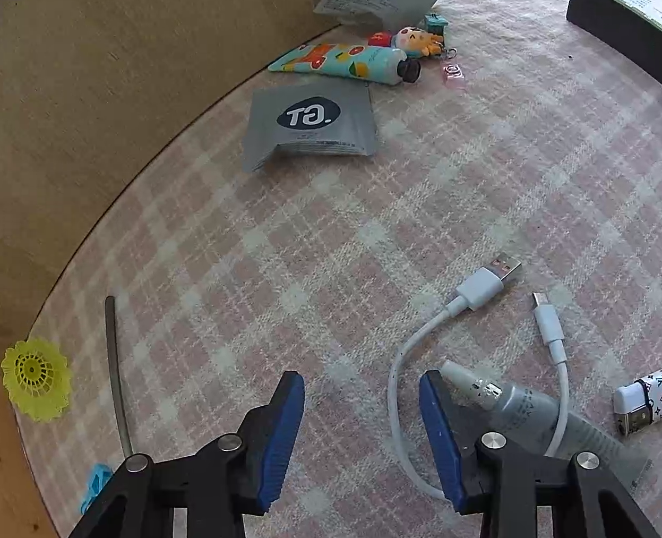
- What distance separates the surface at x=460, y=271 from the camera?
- about 0.130 meters
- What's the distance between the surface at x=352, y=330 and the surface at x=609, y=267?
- about 0.125 meters
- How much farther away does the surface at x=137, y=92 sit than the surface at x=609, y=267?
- about 0.062 meters
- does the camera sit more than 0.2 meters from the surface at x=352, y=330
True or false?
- false
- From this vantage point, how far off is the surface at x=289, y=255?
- about 0.154 meters
